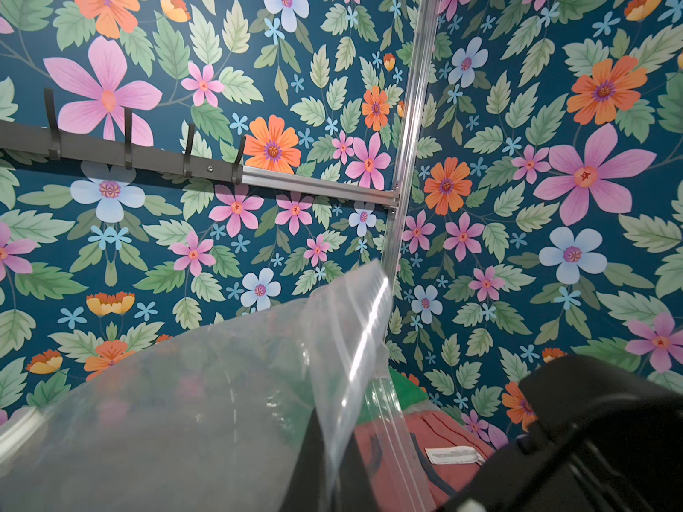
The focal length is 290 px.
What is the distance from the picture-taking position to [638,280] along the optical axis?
1.357 feet

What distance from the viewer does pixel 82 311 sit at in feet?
1.377

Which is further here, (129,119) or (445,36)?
(445,36)

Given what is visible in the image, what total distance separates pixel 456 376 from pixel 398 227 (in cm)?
34.4

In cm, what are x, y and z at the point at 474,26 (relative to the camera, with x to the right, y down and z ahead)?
(26.8, -43.6, 58.7)

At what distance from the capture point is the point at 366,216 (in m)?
0.692

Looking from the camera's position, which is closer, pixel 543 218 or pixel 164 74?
pixel 164 74

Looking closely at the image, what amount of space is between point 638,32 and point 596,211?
0.230 meters

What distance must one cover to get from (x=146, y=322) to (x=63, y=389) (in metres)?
0.137

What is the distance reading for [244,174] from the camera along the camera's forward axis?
0.489 metres

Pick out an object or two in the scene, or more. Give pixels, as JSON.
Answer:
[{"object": "zip strip", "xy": [375, 310]}]

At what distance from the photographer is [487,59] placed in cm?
56.8

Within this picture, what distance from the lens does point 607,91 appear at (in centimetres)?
43.4

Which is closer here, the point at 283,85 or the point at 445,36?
the point at 283,85

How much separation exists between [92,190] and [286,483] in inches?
17.97

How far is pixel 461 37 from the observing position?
1.990 ft

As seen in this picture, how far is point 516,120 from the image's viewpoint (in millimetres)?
530

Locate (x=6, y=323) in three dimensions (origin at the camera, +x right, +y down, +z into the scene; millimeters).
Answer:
(-456, 86, 373)
